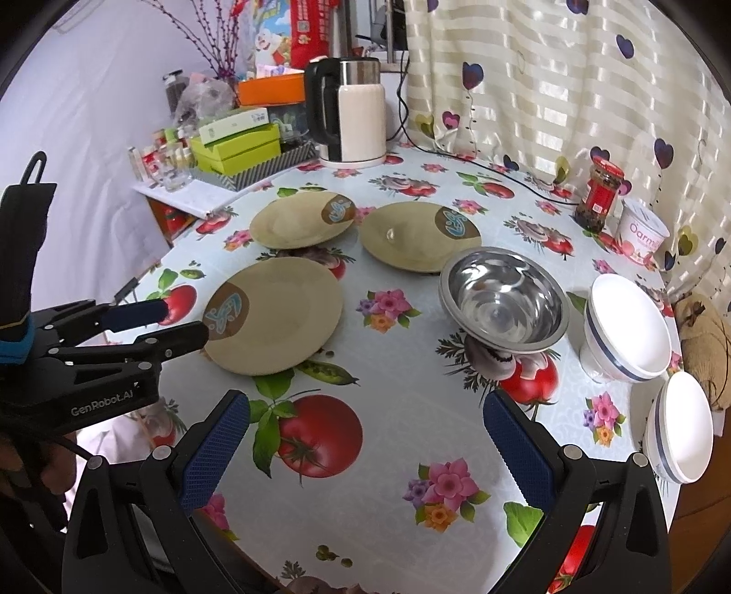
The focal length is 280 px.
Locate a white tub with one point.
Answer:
(642, 233)

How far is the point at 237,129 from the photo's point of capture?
1.446 feet

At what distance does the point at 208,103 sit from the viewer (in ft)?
1.907

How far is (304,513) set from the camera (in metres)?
0.156

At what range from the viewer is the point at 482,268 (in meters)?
0.270

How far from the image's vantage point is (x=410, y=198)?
16.49 inches

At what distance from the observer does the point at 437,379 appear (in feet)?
0.728

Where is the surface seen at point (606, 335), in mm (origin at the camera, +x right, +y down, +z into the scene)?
(185, 19, 156)

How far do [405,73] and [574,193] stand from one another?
46.3cm

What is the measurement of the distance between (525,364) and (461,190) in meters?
0.343

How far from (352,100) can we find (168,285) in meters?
0.437

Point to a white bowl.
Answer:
(628,329)

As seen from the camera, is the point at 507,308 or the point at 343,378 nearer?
the point at 343,378

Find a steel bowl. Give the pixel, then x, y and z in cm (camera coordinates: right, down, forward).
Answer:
[505, 299], at (14.8, -1.2, 27.0)

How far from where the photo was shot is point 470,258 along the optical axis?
0.870 feet

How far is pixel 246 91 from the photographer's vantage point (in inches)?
21.55

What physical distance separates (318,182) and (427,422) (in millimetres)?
441

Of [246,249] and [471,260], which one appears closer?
[471,260]

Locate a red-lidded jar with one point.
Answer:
(599,197)

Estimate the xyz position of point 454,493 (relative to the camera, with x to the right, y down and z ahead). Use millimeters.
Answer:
(63, 129, 161)

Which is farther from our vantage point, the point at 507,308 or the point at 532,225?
the point at 532,225
